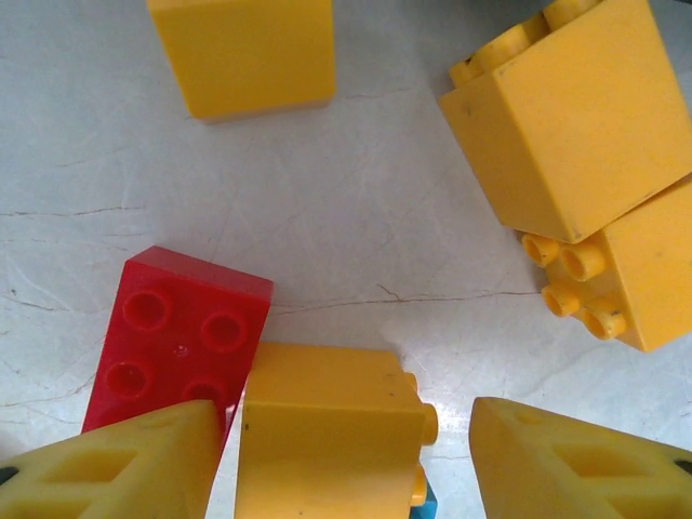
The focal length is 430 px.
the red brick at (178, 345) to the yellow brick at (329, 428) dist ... 3.7cm.
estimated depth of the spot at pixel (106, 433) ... 7.3cm.
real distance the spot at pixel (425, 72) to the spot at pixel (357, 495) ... 9.8cm.
